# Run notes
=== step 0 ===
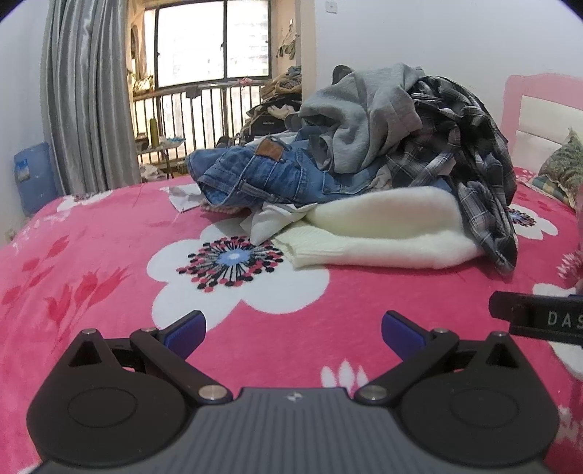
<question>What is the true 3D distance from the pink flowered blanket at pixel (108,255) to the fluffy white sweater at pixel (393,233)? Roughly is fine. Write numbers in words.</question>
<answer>four hundred fifty-five millimetres</answer>
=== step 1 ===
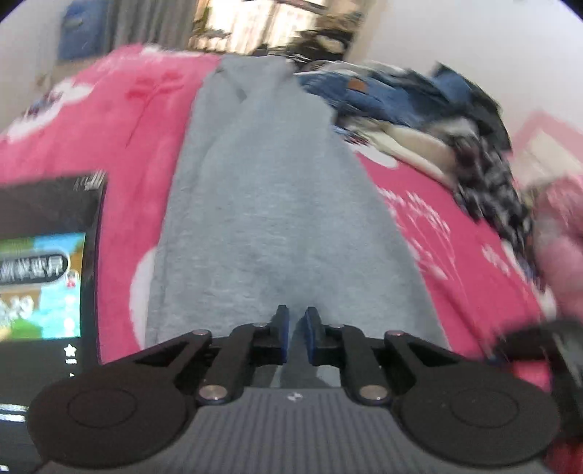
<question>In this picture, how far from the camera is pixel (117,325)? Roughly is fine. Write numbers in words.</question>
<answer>one hundred twenty-one millimetres</answer>
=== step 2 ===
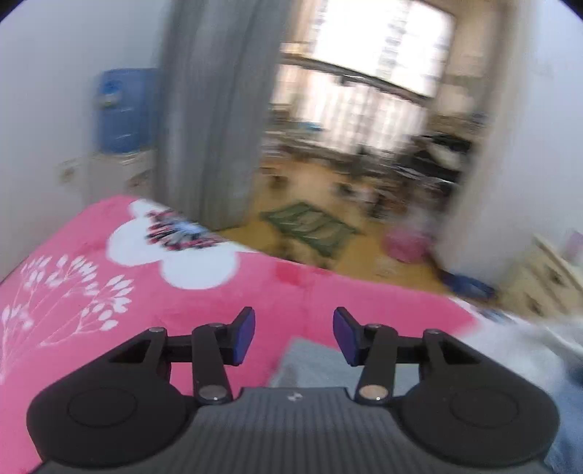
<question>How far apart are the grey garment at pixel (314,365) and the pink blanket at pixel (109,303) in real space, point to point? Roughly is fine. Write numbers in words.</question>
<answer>two hundred fourteen millimetres</answer>
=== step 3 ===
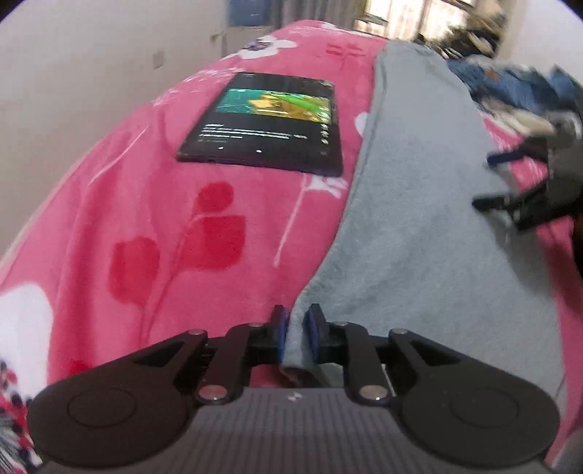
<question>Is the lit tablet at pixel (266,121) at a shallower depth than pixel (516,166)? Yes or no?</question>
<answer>yes</answer>
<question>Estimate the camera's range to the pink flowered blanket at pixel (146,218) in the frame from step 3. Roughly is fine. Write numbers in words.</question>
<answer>one hundred seventy-seven millimetres</answer>
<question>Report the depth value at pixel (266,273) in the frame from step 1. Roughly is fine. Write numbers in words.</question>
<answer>one hundred sixty-five millimetres</answer>
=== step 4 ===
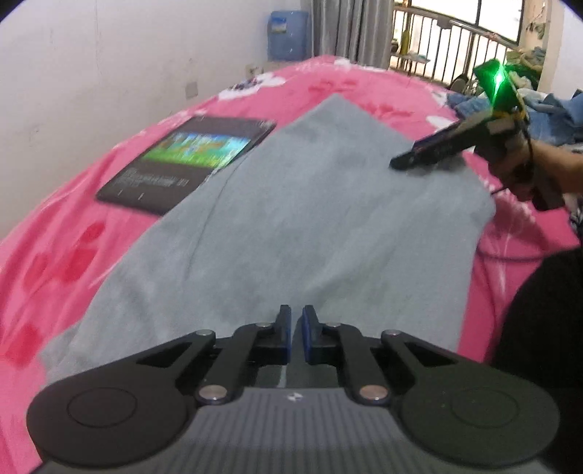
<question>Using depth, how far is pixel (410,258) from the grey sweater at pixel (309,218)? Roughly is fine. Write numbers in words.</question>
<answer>eighty-three millimetres</answer>
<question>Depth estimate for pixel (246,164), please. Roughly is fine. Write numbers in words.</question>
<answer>two hundred forty-one millimetres</answer>
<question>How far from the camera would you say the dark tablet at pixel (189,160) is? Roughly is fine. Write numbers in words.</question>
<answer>three hundred five millimetres</answer>
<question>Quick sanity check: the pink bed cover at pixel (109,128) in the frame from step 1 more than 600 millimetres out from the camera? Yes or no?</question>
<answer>no</answer>
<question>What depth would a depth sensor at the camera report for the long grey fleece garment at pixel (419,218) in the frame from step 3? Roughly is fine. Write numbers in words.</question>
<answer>two hundred three millimetres</answer>
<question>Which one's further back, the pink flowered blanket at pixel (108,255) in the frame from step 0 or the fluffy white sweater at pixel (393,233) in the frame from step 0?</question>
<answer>the pink flowered blanket</answer>
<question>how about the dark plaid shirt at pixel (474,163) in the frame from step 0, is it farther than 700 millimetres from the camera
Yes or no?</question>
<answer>no</answer>
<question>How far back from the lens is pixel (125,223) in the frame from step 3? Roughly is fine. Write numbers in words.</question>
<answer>one hundred seventy-four millimetres</answer>
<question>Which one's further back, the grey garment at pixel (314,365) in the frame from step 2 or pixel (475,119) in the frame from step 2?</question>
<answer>pixel (475,119) in the frame from step 2</answer>
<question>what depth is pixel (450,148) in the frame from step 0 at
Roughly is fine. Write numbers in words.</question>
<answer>three hundred sixteen millimetres</answer>
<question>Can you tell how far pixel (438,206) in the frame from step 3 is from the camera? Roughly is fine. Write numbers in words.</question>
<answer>two hundred sixteen millimetres</answer>
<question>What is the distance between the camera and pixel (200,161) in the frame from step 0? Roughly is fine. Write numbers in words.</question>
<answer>five hundred twenty-four millimetres</answer>
